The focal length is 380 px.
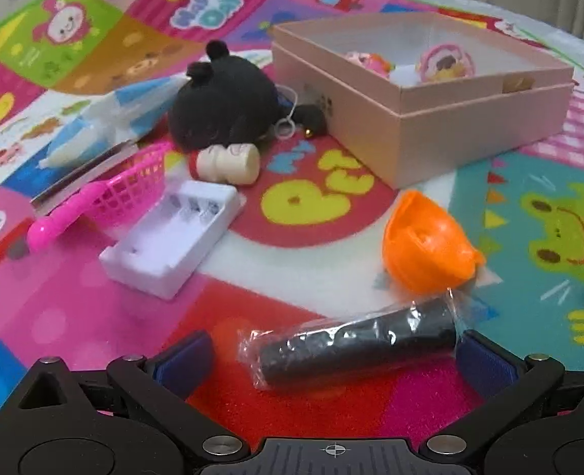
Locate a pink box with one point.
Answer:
(435,120)

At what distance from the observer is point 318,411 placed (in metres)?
0.131

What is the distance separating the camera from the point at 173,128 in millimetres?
250

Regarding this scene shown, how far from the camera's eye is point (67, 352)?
0.160 m

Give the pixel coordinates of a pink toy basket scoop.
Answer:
[104, 199]

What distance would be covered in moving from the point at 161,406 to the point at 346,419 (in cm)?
7.9

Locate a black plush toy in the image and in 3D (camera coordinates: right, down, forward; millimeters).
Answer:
(226, 103), at (-45, -89, 240)

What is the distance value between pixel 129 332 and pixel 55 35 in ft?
2.098

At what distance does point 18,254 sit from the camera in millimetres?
212

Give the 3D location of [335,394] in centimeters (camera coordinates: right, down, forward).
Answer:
(1.5, 5.9, 13.5)

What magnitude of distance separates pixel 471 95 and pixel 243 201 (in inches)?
6.19

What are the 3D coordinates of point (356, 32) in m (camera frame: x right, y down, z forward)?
(0.061, -0.211, 0.348)

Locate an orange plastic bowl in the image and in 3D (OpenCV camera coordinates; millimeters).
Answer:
(427, 245), at (58, 3, 156)

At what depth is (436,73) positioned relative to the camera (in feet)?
1.007

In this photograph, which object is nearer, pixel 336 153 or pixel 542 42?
pixel 336 153

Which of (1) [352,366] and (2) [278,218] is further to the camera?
(2) [278,218]

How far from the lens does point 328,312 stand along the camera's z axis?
0.543ft

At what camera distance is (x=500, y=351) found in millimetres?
102

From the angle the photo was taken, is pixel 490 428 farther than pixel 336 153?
No

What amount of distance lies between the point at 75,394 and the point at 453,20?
1.444ft

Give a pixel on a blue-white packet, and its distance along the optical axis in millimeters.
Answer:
(114,126), 269 millimeters

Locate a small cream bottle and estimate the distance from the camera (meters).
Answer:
(229, 164), 0.234 meters

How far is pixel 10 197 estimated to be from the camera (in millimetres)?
277
